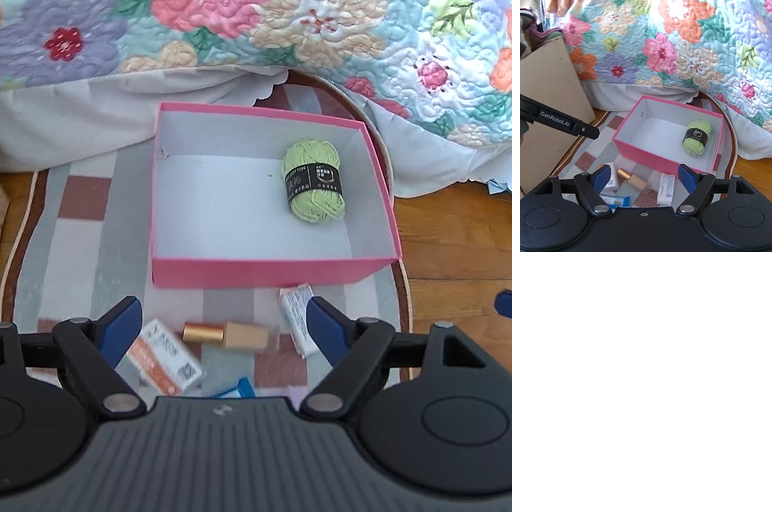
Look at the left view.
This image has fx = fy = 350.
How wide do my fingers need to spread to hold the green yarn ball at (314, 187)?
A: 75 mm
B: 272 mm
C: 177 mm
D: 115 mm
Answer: A
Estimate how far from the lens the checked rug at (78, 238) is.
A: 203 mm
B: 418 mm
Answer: B
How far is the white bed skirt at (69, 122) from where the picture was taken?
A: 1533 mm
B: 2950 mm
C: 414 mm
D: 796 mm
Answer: C
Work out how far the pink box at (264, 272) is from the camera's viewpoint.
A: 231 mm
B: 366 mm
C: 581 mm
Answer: B
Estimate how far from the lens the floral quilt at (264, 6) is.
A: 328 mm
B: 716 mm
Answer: A
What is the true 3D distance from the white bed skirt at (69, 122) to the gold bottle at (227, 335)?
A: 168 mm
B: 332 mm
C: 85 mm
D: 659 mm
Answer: B
